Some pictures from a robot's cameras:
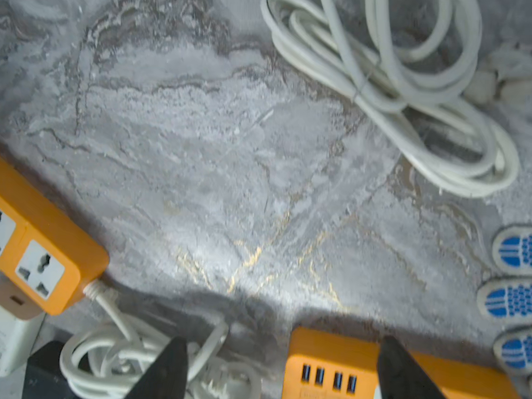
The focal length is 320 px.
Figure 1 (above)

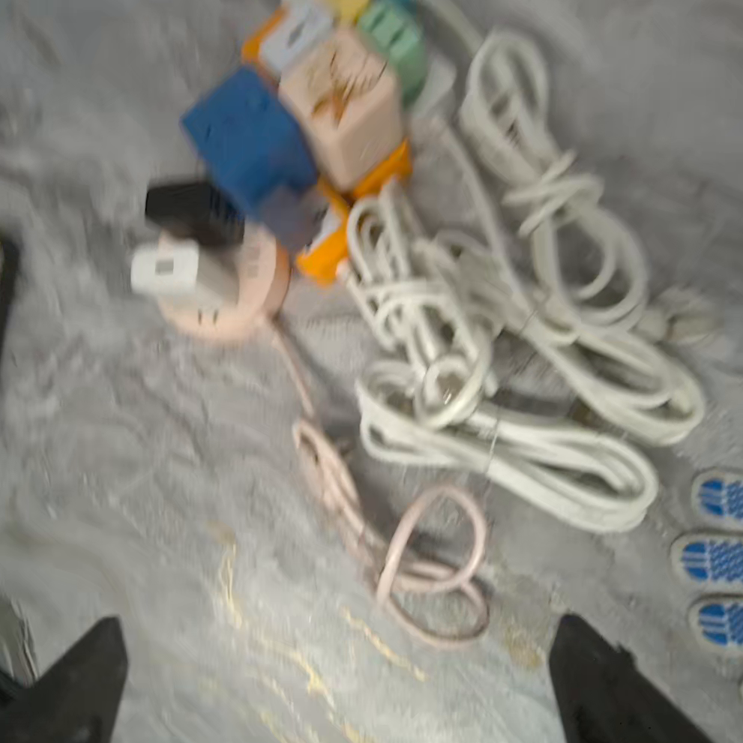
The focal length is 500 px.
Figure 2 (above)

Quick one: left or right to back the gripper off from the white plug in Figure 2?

right

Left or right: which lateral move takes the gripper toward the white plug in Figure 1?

left

